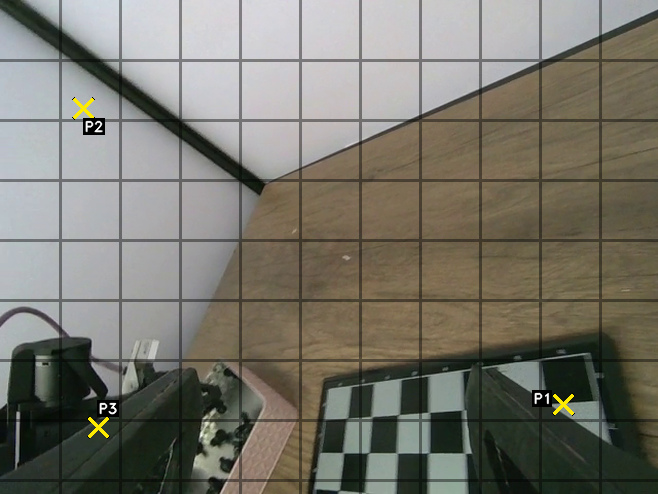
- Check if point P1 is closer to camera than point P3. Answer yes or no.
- no
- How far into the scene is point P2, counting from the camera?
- about 30.6 inches
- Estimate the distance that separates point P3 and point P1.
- about 11.7 inches
